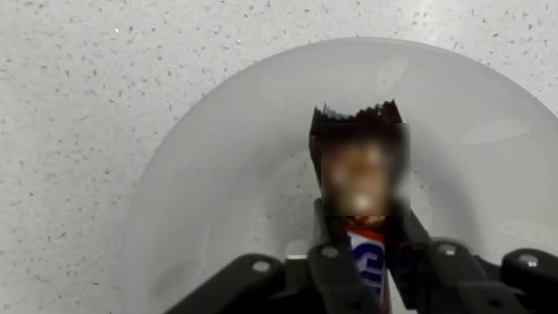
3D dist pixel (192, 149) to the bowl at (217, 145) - 1.2cm.
